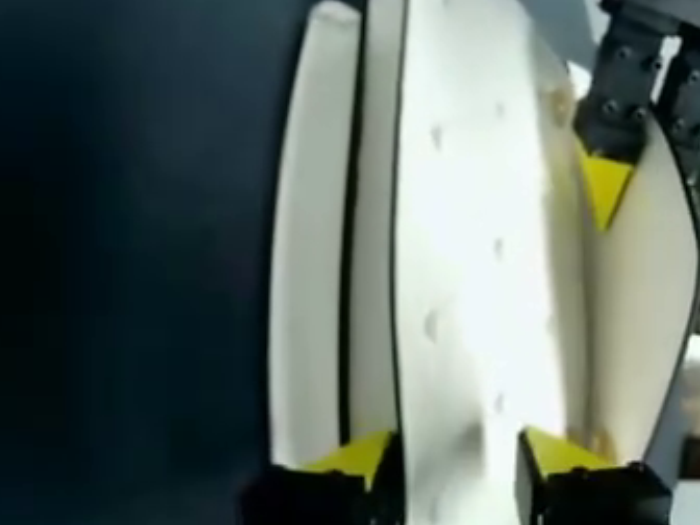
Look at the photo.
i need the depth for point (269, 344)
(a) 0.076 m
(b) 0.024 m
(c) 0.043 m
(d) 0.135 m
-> d
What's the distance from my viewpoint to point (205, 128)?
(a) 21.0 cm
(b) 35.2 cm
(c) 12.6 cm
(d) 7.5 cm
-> c
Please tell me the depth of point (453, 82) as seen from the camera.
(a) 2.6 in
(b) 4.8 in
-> b
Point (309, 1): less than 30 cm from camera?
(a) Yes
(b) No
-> a
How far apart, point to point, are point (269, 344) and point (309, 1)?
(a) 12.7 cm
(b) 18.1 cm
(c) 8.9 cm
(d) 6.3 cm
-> a
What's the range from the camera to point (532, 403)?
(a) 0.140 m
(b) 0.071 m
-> a
